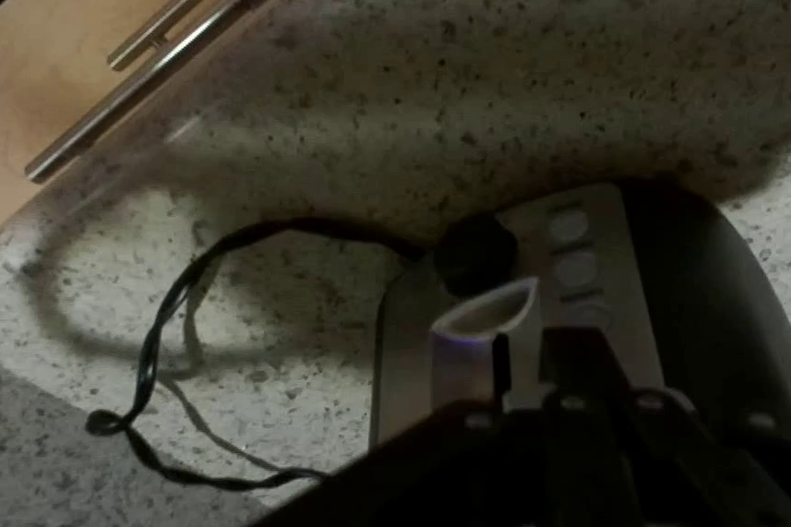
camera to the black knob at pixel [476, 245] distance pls The black knob at pixel [476, 245] sits about 22.8 cm away.
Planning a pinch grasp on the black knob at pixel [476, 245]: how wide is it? Best guess: 2.8 cm.
